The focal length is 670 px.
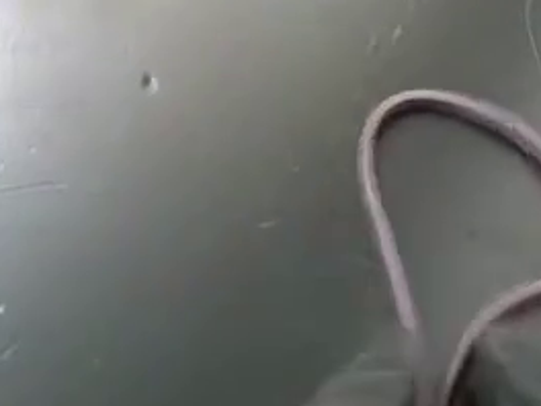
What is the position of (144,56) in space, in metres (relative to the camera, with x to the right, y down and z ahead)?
(-0.018, -0.022, 0.106)

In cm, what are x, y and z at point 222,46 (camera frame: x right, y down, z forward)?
(-0.7, -2.4, 10.5)

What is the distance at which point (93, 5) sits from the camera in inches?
4.39

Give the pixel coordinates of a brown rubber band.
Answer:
(484, 197)

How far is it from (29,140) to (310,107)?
1.54 inches

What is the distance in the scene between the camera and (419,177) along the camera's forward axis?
0.286ft

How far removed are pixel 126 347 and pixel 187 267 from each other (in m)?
0.012

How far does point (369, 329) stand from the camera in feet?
0.266

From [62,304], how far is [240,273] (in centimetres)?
2.3

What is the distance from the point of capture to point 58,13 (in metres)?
0.112

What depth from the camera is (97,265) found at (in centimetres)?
9.0

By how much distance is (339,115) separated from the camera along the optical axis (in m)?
0.093

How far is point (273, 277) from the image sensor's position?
86 mm

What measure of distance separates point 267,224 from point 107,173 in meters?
0.023

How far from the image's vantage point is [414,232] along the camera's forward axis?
0.084 metres
